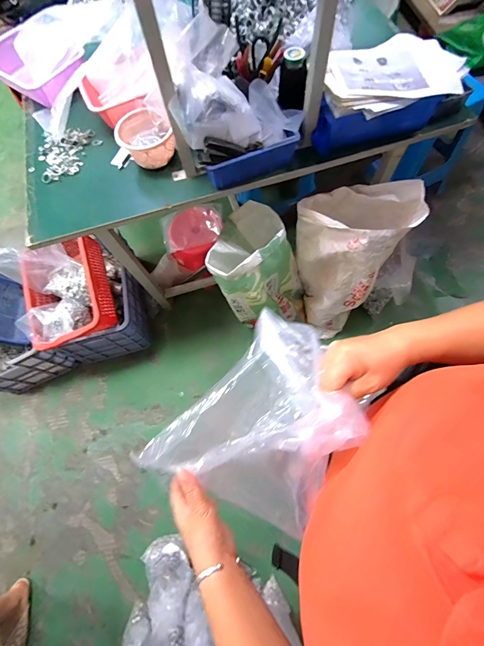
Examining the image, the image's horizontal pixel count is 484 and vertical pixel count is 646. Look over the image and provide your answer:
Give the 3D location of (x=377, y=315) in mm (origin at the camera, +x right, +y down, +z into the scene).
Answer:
(596, -34, 1318)

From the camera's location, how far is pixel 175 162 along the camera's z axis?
80.7cm

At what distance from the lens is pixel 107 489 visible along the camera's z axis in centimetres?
119.0

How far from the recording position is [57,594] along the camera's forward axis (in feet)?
3.665

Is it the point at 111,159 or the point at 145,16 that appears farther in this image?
the point at 111,159

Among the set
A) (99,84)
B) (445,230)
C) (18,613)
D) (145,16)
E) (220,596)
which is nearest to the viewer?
(220,596)

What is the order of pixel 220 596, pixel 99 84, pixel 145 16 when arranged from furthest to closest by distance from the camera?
1. pixel 99 84
2. pixel 145 16
3. pixel 220 596

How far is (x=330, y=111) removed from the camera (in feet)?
2.379

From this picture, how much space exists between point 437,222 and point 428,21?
1174mm

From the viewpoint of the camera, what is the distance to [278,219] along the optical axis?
3.070 feet

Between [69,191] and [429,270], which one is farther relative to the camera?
[429,270]

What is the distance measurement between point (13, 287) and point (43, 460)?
774mm

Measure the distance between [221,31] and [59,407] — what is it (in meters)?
1.415

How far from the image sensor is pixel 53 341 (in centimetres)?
106.3

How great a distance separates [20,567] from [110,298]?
105.7cm

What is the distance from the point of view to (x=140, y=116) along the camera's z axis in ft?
2.497

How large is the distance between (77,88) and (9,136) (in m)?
1.589

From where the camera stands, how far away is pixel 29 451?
125.1 cm

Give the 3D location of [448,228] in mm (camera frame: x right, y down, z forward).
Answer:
(949, -432, 1373)

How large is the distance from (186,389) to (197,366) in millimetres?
115

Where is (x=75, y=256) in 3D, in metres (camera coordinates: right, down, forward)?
(-0.632, -0.253, 1.135)

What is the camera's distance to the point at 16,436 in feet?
4.157
